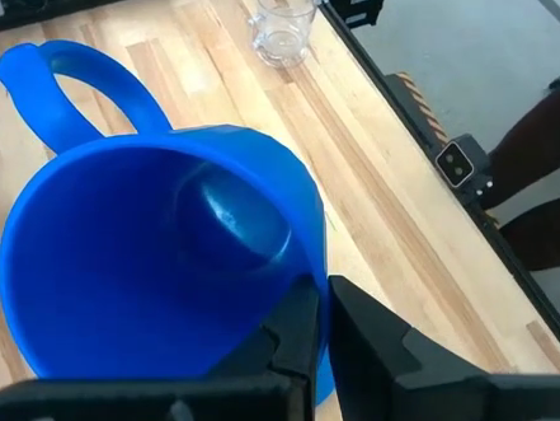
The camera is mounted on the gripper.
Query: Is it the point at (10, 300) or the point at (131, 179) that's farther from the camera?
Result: the point at (131, 179)
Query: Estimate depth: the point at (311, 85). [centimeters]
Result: ~54.1 centimetres
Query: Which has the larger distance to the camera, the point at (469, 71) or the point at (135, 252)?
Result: the point at (469, 71)
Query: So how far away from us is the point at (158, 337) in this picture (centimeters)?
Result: ~14.7 centimetres
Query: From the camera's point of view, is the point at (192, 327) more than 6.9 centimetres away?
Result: yes
